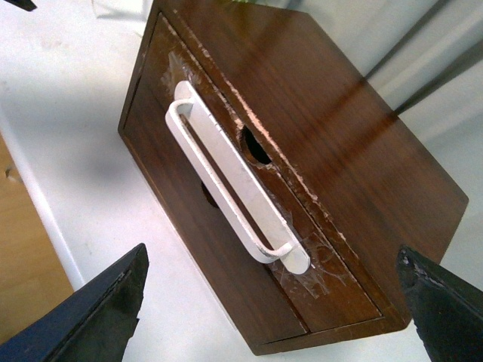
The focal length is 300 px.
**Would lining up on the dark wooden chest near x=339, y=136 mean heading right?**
yep

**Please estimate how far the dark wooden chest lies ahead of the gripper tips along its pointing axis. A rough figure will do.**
21cm

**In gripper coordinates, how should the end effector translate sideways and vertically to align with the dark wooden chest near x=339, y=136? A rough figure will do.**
9cm right and 4cm down

